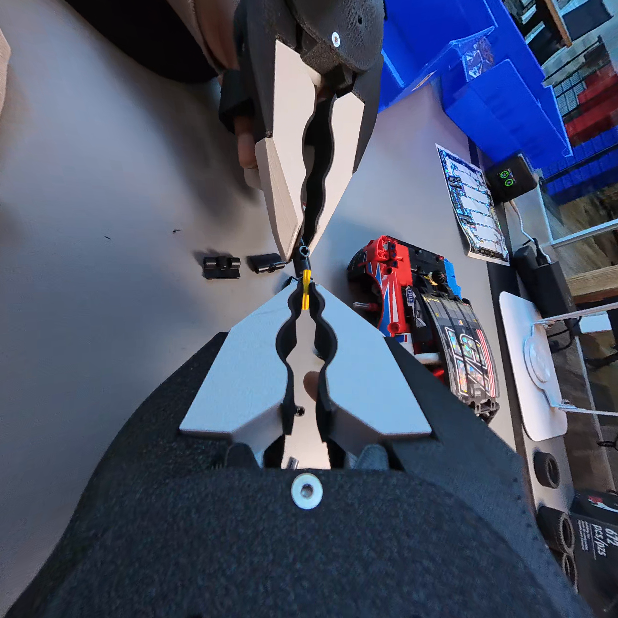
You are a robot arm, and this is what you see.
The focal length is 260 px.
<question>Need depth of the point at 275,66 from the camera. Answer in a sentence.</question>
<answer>The estimated depth of the point at 275,66 from the camera is 12.2 cm.</answer>
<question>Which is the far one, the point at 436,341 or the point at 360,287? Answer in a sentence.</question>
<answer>Between the point at 360,287 and the point at 436,341, the one that lies farther from the camera is the point at 360,287.</answer>
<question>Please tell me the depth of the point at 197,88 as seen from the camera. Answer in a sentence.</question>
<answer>The distance from the camera to the point at 197,88 is 20.8 cm.</answer>
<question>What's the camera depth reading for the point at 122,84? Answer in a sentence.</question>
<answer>From the lens, the point at 122,84 is about 17.6 cm away.</answer>
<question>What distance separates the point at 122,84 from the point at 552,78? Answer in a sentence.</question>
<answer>Going straight from the point at 122,84 to the point at 552,78 covers 626.6 cm.</answer>
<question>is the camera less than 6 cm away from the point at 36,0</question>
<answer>no</answer>
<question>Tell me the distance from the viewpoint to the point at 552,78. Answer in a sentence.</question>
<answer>The point at 552,78 appears at a camera distance of 391.7 cm.</answer>
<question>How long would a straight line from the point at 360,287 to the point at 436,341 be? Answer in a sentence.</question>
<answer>Going straight from the point at 360,287 to the point at 436,341 covers 8.7 cm.</answer>
